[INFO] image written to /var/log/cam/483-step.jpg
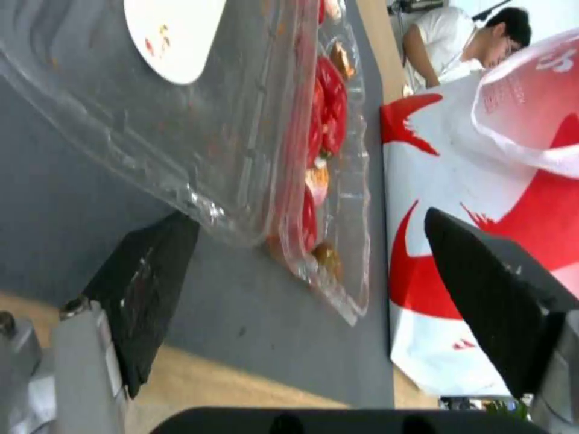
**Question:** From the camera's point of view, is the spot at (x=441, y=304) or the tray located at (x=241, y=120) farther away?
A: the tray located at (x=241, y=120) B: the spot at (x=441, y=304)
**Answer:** B

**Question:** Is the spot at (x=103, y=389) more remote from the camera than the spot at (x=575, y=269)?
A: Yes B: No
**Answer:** B

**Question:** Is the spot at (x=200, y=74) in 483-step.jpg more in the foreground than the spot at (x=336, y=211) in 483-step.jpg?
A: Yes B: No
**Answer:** A

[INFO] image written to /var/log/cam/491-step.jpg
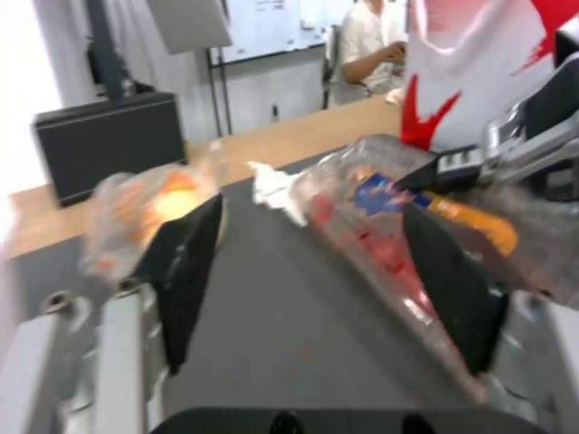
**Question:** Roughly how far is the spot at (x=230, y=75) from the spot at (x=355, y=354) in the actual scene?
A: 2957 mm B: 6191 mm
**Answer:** A

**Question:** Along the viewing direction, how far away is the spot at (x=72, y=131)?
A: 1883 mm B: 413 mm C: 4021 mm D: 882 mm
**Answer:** B

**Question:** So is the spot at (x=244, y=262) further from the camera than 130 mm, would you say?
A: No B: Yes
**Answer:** B

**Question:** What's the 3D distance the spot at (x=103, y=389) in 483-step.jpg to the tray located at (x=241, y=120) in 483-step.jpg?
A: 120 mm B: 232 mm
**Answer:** A

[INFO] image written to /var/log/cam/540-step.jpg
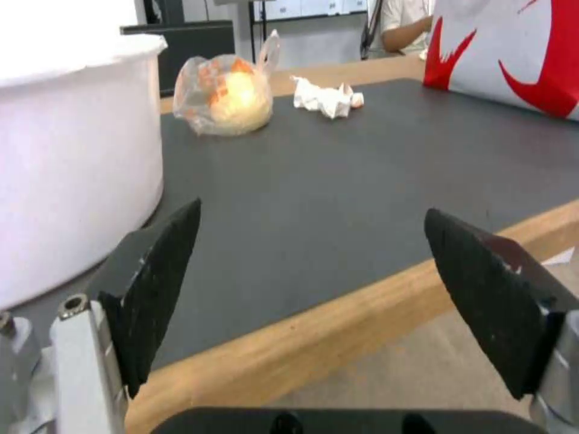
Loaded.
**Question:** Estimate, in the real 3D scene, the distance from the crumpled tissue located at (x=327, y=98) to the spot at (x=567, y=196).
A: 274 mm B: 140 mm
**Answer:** A

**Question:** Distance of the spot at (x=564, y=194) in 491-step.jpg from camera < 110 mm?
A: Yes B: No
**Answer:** B

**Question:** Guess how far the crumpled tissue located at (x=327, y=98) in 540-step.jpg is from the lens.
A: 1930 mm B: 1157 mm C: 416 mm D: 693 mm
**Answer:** C

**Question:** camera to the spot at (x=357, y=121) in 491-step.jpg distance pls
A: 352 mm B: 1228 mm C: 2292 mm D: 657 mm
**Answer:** D

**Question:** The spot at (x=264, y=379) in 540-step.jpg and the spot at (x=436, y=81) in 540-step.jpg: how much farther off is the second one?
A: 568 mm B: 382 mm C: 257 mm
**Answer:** B

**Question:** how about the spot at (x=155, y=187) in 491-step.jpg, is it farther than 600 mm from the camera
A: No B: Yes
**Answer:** A

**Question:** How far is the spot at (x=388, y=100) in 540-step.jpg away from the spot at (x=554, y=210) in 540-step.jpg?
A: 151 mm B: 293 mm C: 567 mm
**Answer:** B

